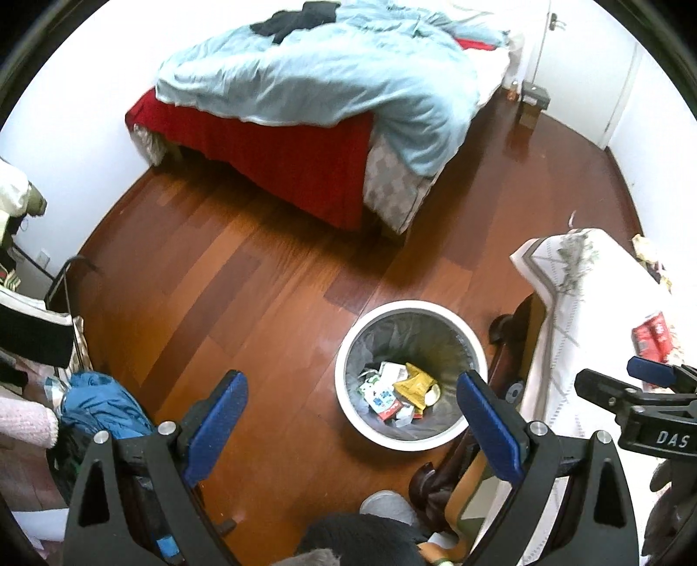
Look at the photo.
| pixel (164, 293) camera distance (millimetres) | 804 |
| the yellow wrapper located at (414, 385)/the small box located at (533, 102) farther from lens | small box |
| distance between pixel (209, 206) and the small box located at (533, 102) (millimetres) | 1997 |
| camera range to the white round bin located at (474, 343) (millimetres) | 416 |
| 3D distance between the bed located at (327, 87) and the white round bin located at (474, 343) (millimetres) | 552 |
| distance camera to the bed located at (327, 87) (millimetres) | 400 |
